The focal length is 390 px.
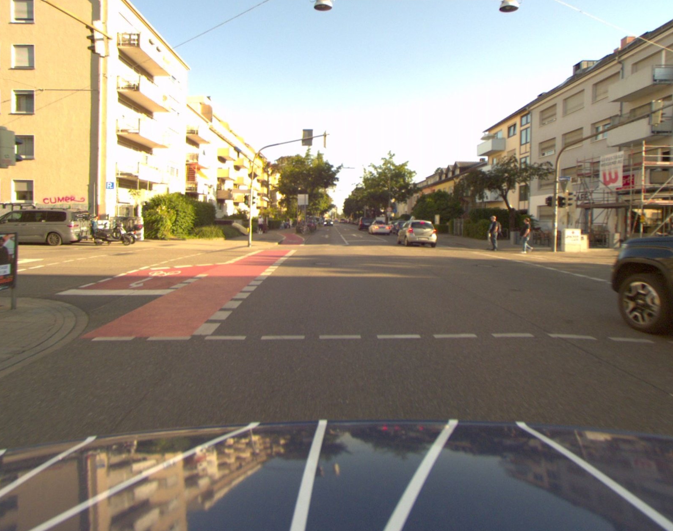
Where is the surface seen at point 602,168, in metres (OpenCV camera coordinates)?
(15.78, -5.82, 23.18)

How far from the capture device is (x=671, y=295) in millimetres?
4927

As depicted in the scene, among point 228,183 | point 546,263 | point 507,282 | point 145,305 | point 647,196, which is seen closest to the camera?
point 145,305

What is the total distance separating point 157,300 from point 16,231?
17137 millimetres

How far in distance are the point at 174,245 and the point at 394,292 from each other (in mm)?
16289

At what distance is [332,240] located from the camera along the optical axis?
27.2m

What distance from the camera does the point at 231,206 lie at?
180 feet

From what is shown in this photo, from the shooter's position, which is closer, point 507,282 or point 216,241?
point 507,282

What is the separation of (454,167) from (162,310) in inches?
2317

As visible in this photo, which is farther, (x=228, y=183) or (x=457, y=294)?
(x=228, y=183)

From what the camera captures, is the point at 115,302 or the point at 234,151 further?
the point at 234,151

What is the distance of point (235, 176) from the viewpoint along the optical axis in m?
50.0

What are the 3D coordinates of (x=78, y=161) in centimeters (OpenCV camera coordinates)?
(-1586, -632, 2243)

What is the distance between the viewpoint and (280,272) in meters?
11.1

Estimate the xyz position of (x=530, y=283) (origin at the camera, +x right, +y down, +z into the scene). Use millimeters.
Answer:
(4730, 400, 9715)

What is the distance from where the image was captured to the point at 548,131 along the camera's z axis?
32808 millimetres

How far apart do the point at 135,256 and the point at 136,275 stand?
5.32 meters

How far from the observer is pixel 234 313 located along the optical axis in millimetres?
6572

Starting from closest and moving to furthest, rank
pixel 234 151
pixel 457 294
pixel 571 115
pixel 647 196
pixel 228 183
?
1. pixel 457 294
2. pixel 647 196
3. pixel 571 115
4. pixel 234 151
5. pixel 228 183

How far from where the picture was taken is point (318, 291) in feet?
26.8

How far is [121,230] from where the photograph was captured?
19152 millimetres

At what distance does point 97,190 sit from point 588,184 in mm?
30458

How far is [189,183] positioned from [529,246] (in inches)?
1177
